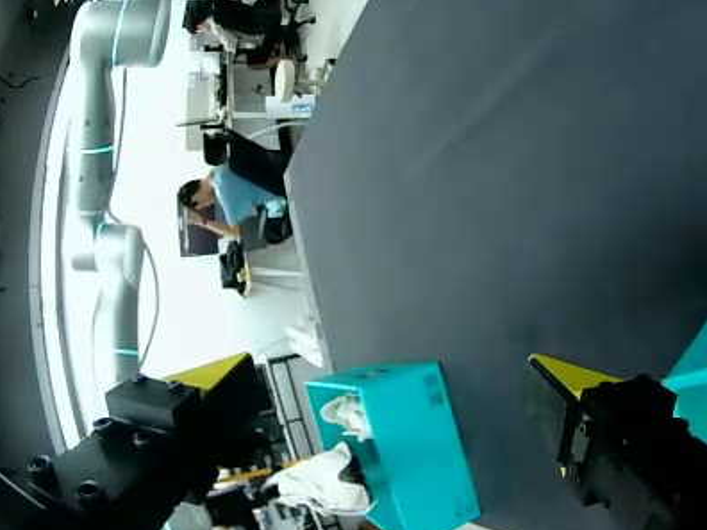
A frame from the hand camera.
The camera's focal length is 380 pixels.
From the lens, point (165,261) is about 306.1 cm away.
Between point (324,16) and point (525,91), the distance is 314.7 cm.
In camera coordinates, point (474,411) has a depth of 50.9 cm.
Weighing point (324,16) against point (625,65) for camera distance, the nearer is point (625,65).
The camera depth at point (449,229) is 50.3 cm.
